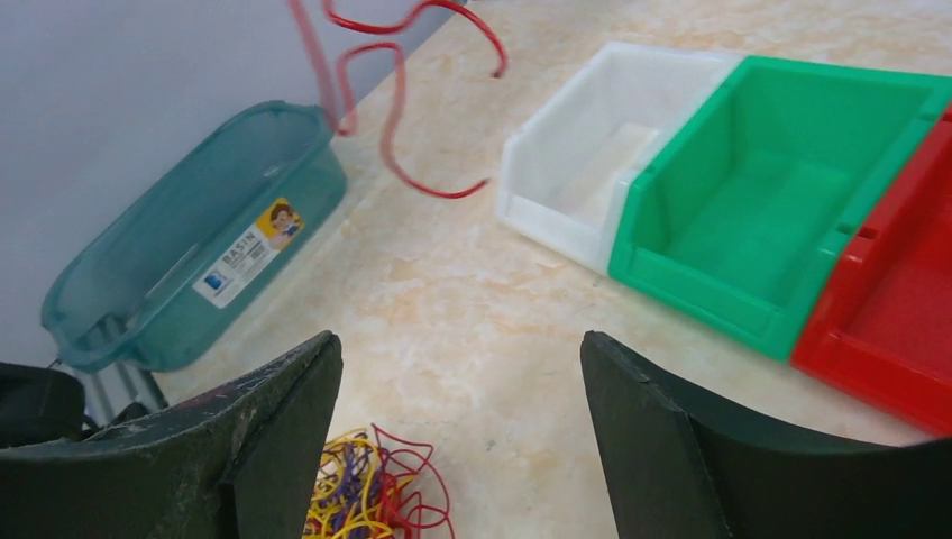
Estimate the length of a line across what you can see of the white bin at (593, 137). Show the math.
Real span ≈ 18.6 cm
Edges: (536, 240), (657, 47)
Span in pixels = √((657 − 536)² + (240 − 47)²) = 228 px
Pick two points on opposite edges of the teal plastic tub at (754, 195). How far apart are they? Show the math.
Real span ≈ 18.4 cm
Edges: (684, 312), (838, 66)
Span in pixels = √((838 − 684)² + (312 − 66)²) = 290 px
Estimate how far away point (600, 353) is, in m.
0.130
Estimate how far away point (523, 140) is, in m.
0.390
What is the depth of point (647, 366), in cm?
11.1
